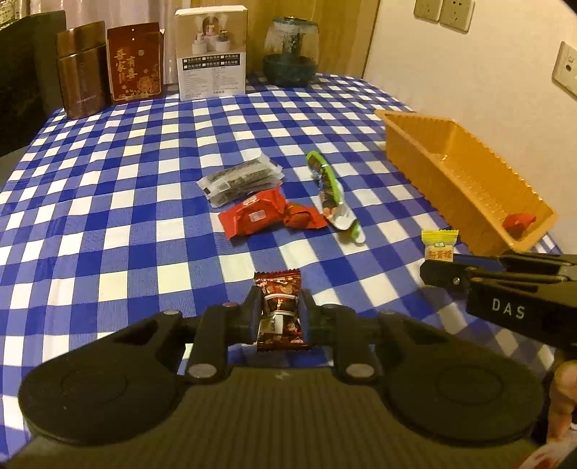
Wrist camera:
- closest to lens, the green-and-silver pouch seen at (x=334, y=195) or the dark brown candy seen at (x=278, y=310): dark brown candy
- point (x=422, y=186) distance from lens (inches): 12
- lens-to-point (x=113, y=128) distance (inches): 15
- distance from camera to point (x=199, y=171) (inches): 12
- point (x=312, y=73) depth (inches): 22
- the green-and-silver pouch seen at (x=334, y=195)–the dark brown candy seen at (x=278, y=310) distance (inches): 6
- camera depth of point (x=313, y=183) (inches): 12
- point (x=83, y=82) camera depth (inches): 14
